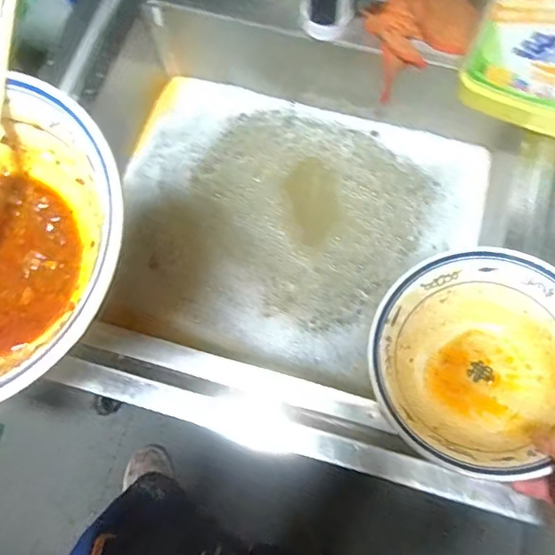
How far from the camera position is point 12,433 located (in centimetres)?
119.2

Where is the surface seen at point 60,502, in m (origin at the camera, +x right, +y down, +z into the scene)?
(-0.486, 0.505, 1.225)

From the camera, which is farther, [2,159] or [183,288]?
[183,288]

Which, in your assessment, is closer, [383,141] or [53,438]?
[383,141]

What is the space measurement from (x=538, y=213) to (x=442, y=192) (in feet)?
0.604

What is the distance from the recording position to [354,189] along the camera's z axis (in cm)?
75.5

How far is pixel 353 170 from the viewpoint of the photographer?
0.762 meters

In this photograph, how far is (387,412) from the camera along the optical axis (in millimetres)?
454

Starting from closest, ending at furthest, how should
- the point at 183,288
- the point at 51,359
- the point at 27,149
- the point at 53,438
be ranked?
the point at 51,359
the point at 27,149
the point at 183,288
the point at 53,438

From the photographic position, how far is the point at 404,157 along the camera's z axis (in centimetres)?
76.7

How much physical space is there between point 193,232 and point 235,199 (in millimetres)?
78

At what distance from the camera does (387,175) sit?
0.759 m

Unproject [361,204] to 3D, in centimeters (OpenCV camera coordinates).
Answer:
(11.7, -10.1, 74.8)

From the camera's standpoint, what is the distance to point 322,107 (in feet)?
2.593

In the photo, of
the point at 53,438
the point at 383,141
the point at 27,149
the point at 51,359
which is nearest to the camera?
the point at 51,359

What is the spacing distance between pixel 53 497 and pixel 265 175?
3.013ft

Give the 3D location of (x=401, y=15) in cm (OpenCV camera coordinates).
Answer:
(14.5, -30.6, 63.1)

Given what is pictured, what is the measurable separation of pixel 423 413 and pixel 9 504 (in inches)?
42.36

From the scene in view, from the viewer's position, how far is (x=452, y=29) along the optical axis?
0.628 metres

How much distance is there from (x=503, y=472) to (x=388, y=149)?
0.487 metres

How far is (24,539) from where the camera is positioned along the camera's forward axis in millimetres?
1207

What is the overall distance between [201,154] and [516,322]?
0.487m

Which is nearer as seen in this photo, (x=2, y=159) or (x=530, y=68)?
(x=2, y=159)
